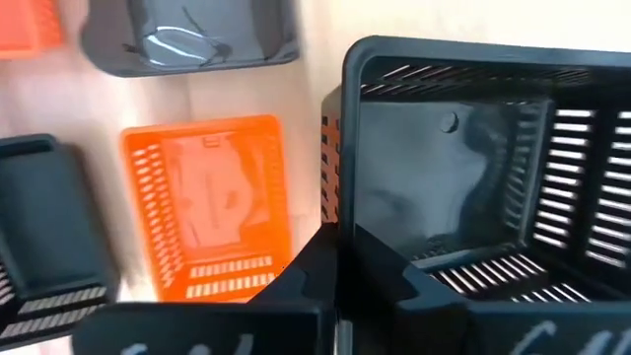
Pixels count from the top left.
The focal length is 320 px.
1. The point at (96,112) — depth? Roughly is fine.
around 26 cm
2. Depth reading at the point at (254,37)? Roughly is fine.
around 27 cm
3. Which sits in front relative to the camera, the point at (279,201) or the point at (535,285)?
the point at (535,285)
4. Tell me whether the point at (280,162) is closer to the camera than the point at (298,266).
no
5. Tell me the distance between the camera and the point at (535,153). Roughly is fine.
around 22 cm
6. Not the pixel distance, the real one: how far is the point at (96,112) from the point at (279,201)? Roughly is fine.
around 17 cm
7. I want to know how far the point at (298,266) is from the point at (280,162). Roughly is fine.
around 19 cm
